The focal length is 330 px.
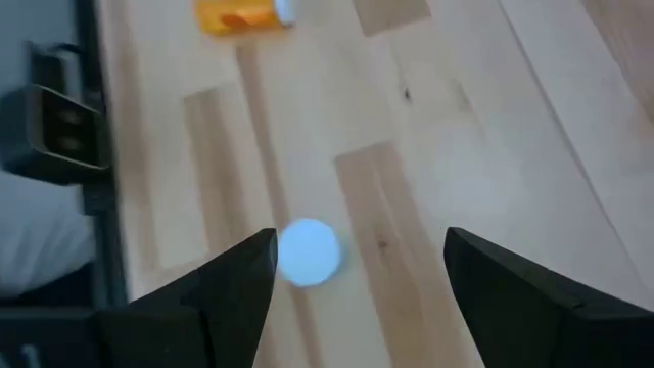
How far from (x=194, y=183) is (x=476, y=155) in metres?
0.177

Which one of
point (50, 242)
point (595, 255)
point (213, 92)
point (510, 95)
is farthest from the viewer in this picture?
point (50, 242)

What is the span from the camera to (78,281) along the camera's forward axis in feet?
1.740

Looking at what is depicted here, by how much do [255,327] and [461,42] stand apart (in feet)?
0.668

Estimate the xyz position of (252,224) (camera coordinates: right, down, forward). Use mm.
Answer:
(-50, 25, 206)

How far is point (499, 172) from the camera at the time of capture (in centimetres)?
19.0

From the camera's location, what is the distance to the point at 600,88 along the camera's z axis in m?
0.191

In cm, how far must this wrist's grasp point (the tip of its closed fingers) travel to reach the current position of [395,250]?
8.7

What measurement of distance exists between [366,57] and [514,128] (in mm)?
101

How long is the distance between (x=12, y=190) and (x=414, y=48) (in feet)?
2.094

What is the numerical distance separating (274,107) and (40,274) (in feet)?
1.794

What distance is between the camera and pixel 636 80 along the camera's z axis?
7.45 inches

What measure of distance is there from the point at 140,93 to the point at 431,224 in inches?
8.65

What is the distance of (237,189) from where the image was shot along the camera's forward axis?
21.2 centimetres

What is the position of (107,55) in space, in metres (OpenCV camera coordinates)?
(-0.172, -0.098, 0.250)

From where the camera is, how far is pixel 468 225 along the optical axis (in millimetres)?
187

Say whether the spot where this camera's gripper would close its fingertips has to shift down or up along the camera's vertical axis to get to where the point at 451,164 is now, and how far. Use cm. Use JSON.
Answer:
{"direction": "up", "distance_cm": 3.0}

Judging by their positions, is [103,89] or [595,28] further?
[103,89]

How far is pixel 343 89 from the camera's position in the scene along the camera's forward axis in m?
0.214

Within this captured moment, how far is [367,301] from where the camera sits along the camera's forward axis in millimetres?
187

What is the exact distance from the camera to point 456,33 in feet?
0.692

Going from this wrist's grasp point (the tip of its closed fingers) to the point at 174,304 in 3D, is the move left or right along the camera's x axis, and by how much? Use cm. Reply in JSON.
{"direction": "left", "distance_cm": 3.9}

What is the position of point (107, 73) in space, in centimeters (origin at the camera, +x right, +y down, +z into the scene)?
(-16.9, -8.3, 24.7)

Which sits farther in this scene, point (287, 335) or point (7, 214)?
point (7, 214)

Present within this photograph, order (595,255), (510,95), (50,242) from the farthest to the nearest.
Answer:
(50,242), (510,95), (595,255)

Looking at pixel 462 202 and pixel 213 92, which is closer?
pixel 462 202

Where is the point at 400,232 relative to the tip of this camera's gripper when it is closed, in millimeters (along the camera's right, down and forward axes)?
(28, 9, 82)
